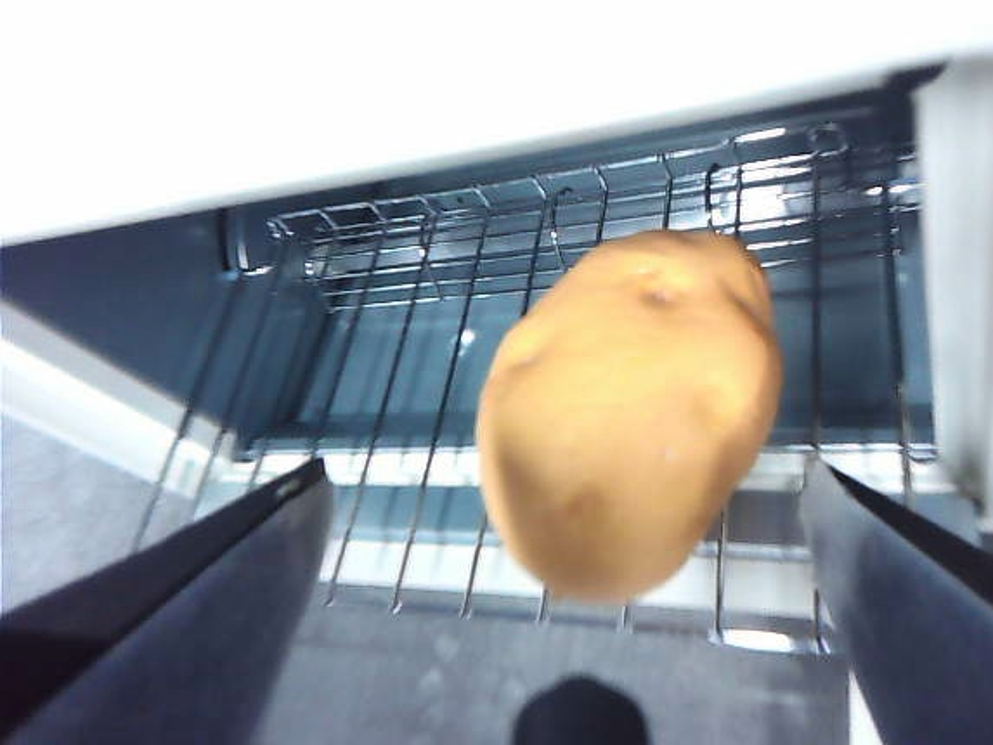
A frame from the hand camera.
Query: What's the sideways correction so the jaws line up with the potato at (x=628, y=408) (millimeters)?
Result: 12 millimeters to the right
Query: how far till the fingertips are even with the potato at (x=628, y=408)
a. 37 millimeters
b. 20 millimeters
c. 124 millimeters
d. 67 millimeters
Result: b
